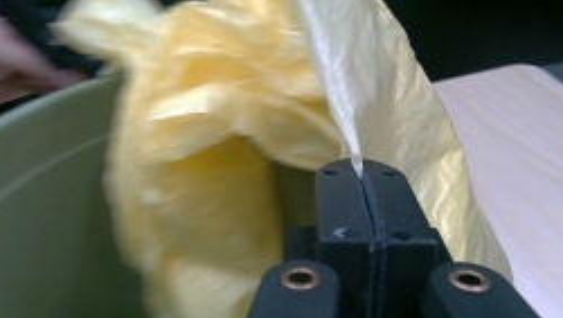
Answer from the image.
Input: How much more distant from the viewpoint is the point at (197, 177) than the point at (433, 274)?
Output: 10.1 centimetres
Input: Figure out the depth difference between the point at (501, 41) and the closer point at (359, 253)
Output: 129.3 centimetres
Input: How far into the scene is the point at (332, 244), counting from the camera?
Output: 7.8 centimetres
